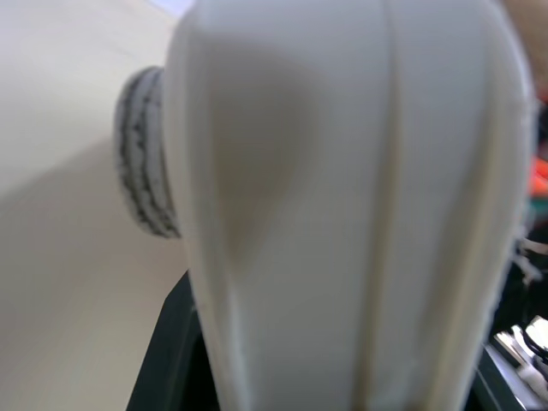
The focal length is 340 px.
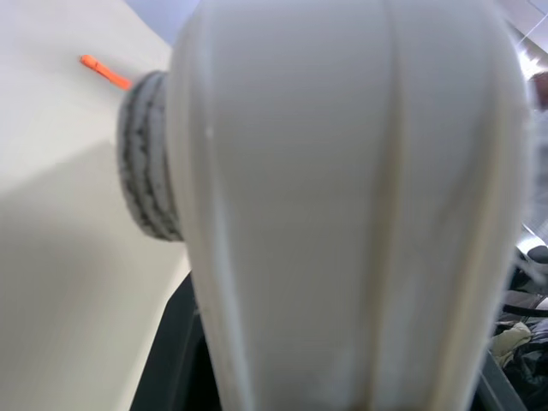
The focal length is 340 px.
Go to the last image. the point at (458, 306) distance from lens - 2.4 inches.
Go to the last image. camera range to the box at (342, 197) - 2.2 inches.
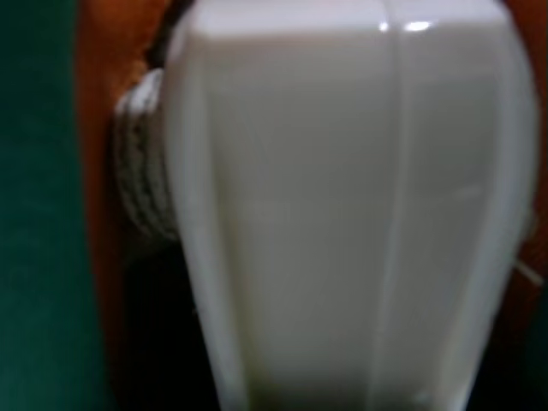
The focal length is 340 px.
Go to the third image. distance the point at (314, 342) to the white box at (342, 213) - 1.0 inches.
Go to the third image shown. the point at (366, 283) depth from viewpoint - 2.3 inches.
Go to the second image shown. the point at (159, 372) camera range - 2.3 inches.
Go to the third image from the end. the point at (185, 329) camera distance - 2.5 inches.
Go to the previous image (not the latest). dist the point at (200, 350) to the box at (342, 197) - 1.5 inches.
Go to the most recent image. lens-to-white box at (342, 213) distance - 2.2 inches.
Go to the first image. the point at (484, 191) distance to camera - 2.3 inches.
